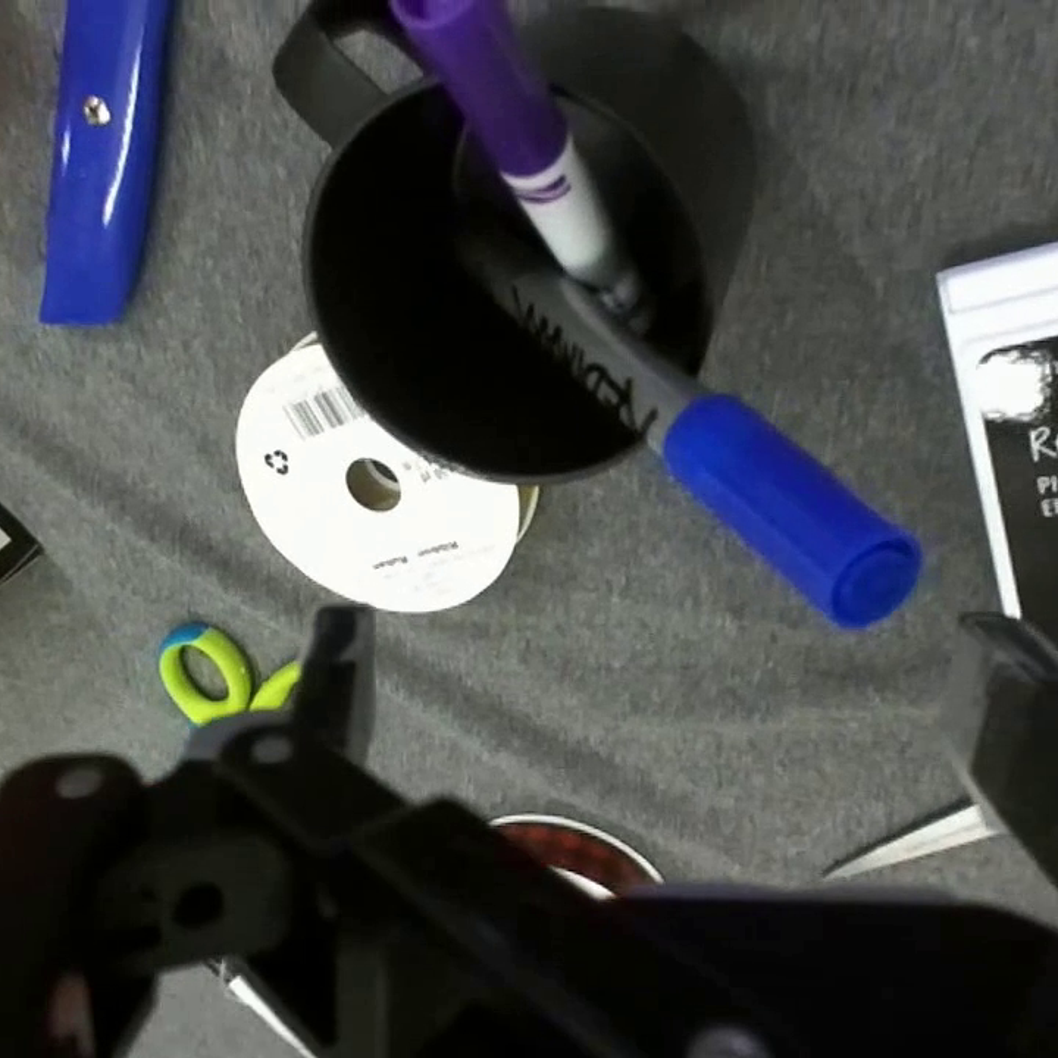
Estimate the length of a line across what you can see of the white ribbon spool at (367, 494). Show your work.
Real span ~ 10.2 cm
Opposite edges: (241, 408), (493, 581)
Span in pixels = sqrt((493 - 241)**2 + (581 - 408)**2) = 306 px
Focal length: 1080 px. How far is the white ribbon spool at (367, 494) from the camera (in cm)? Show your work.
Depth = focal length * real span / span in pixels = 1080 * 10.2 / 306 = 36.0 cm
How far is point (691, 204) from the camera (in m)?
0.188
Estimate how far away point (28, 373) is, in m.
0.408
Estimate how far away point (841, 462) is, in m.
0.308
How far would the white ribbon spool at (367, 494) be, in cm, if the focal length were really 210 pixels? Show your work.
Depth = focal length * real span / span in pixels = 210 * 10.2 / 306 = 7.0 cm
